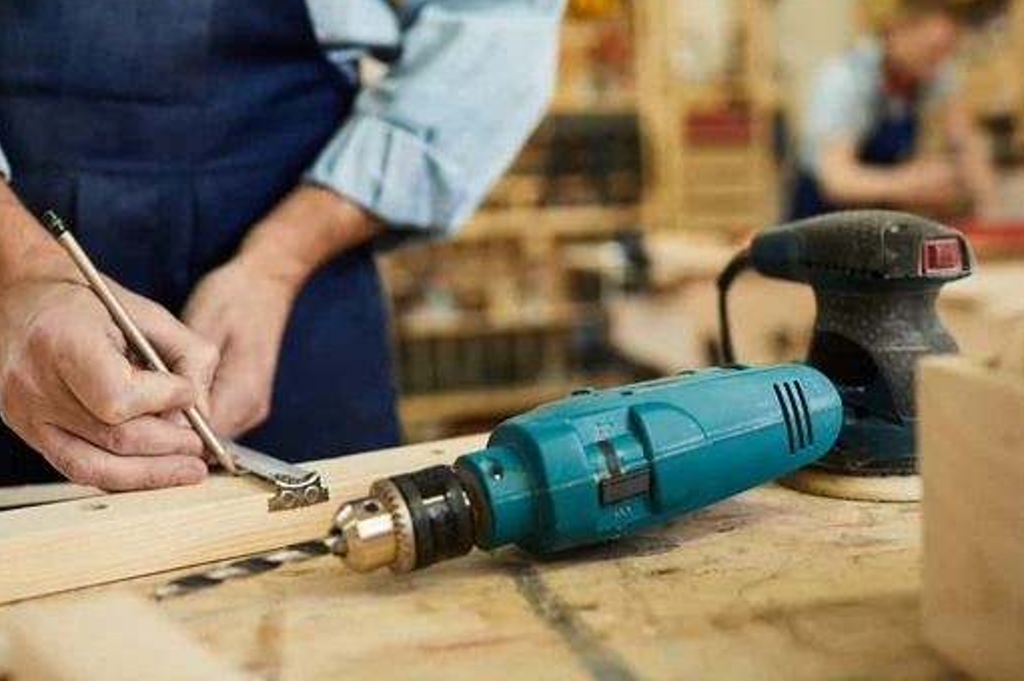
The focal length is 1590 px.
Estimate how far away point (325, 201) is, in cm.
101.8
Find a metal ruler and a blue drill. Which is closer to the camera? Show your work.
Metal ruler: pixel (281, 477), depth ≈ 79.4 cm
Blue drill: pixel (584, 473), depth ≈ 71.2 cm
Depths: 71.2 < 79.4
Closer: blue drill
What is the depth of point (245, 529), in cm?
77.3
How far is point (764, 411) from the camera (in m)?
0.77
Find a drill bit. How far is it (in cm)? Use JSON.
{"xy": [251, 565], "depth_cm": 70.2}
